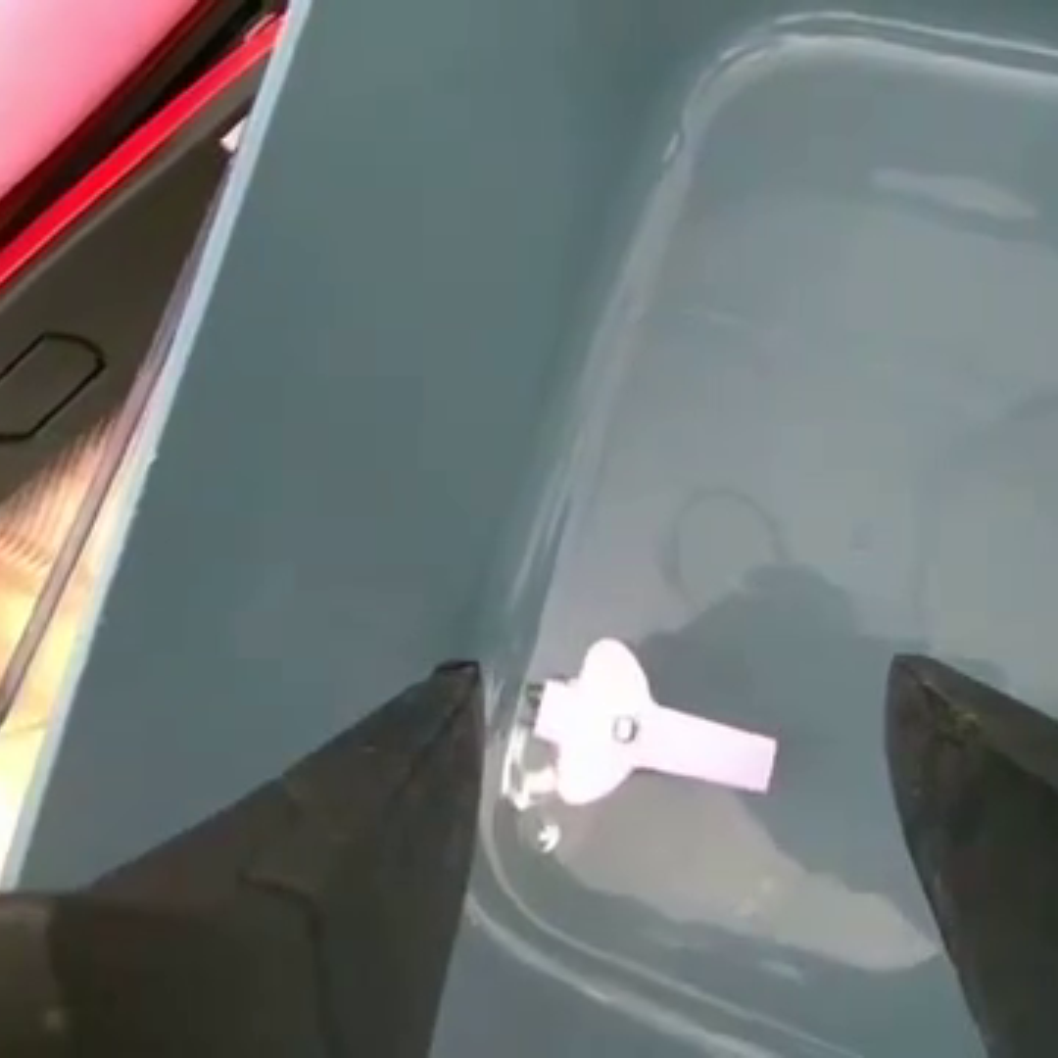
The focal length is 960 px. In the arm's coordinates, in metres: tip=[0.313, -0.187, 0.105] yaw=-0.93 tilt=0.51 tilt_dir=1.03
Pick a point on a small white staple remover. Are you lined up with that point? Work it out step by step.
Small white staple remover: pixel (642, 739)
Spot straight below the gripper: (753, 672)
Error right in the picture ~ -0.021 m
Error up in the picture ~ -0.013 m
Picture right, in the arm's axes = (cos(yaw), sin(yaw)) = (cos(-0.93), sin(-0.93)) = (0.598, -0.802)
Picture up, in the arm's axes = (-sin(yaw), cos(yaw)) = (0.802, 0.598)
Move = error right * picture right + error up * picture up = -0.021 * (0.598, -0.802) + (-0.013) * (0.802, 0.598) = (-0.023, 0.009) m
Target = tip + move = (0.313, -0.187) + (-0.023, 0.009) = (0.290, -0.178) m
Distance to move = sqrt((-0.023)**2 + 0.009**2) = 0.025 m
Lined up (within 0.02 m)? 0.025 >= 0.02, so no
